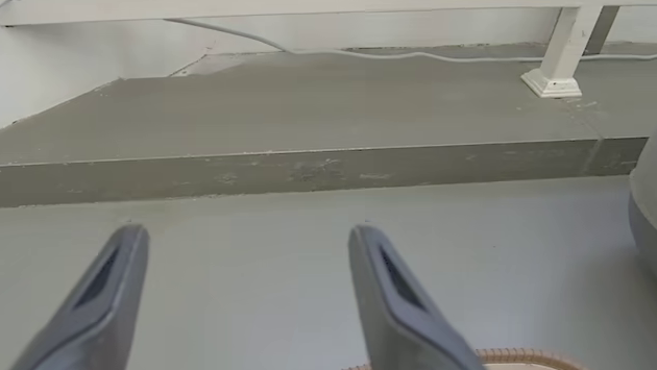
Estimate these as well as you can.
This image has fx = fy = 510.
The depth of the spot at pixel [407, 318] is 8.2 centimeters.
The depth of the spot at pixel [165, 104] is 79.0 centimeters.
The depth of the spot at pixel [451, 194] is 79.2 centimeters.
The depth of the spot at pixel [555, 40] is 88.6 centimeters.
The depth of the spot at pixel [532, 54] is 103.3 centimeters.
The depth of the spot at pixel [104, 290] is 8.2 centimeters.
